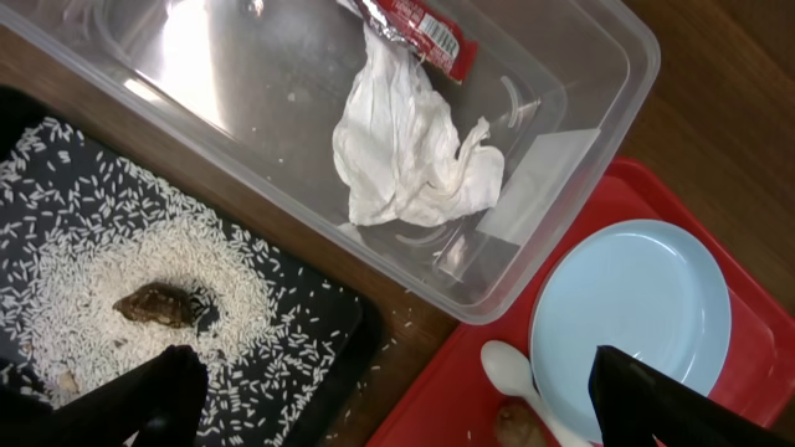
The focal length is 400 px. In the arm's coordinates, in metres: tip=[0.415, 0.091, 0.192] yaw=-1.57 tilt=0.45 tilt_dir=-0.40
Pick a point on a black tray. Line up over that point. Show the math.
Black tray: pixel (352, 317)
Where the gripper would land: (344, 258)
Offset right in the picture ≈ 0.005 m
Offset up in the picture ≈ -0.043 m
Picture right, in the arm's axes = (cos(yaw), sin(yaw)) = (cos(-1.57), sin(-1.57)) = (0.001, -1.000)
Picture up, in the arm's axes = (-sin(yaw), cos(yaw)) = (1.000, 0.001)
Move = offset right × picture right + offset up × picture up = 0.005 × (0.001, -1.000) + (-0.043) × (1.000, 0.001) = (-0.043, -0.005) m
Target = tip + move = (0.415, 0.091) + (-0.043, -0.005) = (0.372, 0.086) m
Distance to move = √((-0.043)² + (-0.005)²) = 0.043 m
Lined up before the move (within 0.02 m)? 0.043 ≥ 0.02, so no
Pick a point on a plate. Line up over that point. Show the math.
Plate: pixel (636, 292)
Where the gripper would land: (344, 258)
Offset right in the picture ≈ 0.244 m
Offset up in the picture ≈ -0.033 m
Picture right, in the arm's axes = (cos(yaw), sin(yaw)) = (cos(-1.57), sin(-1.57)) = (0.001, -1.000)
Picture up, in the arm's axes = (-sin(yaw), cos(yaw)) = (1.000, 0.001)
Move = offset right × picture right + offset up × picture up = 0.244 × (0.001, -1.000) + (-0.033) × (1.000, 0.001) = (-0.033, -0.244) m
Target = tip + move = (0.415, 0.091) + (-0.033, -0.244) = (0.382, -0.153) m
Distance to move = √((-0.033)² + (-0.244)²) = 0.246 m
Lined up before the move (within 0.02 m)? 0.246 ≥ 0.02, so no
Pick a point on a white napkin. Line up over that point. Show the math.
White napkin: pixel (420, 186)
Where the gripper would land: (344, 258)
Offset right in the picture ≈ 0.048 m
Offset up in the picture ≈ 0.051 m
Picture right, in the arm's axes = (cos(yaw), sin(yaw)) = (cos(-1.57), sin(-1.57)) = (0.001, -1.000)
Picture up, in the arm's axes = (-sin(yaw), cos(yaw)) = (1.000, 0.001)
Move = offset right × picture right + offset up × picture up = 0.048 × (0.001, -1.000) + 0.051 × (1.000, 0.001) = (0.051, -0.048) m
Target = tip + move = (0.415, 0.091) + (0.051, -0.048) = (0.466, 0.043) m
Distance to move = √(0.051² + (-0.048)²) = 0.070 m
Lined up before the move (within 0.02 m)? 0.070 ≥ 0.02, so no
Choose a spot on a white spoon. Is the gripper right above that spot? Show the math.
White spoon: pixel (506, 364)
Where the gripper would land: (344, 258)
Offset right in the picture ≈ 0.126 m
Offset up in the picture ≈ -0.085 m
Picture right, in the arm's axes = (cos(yaw), sin(yaw)) = (cos(-1.57), sin(-1.57)) = (0.001, -1.000)
Picture up, in the arm's axes = (-sin(yaw), cos(yaw)) = (1.000, 0.001)
Move = offset right × picture right + offset up × picture up = 0.126 × (0.001, -1.000) + (-0.085) × (1.000, 0.001) = (-0.085, -0.126) m
Target = tip + move = (0.415, 0.091) + (-0.085, -0.126) = (0.330, -0.035) m
Distance to move = √((-0.085)² + (-0.126)²) = 0.152 m
Lined up (within 0.02 m)? 0.152 ≥ 0.02, so no
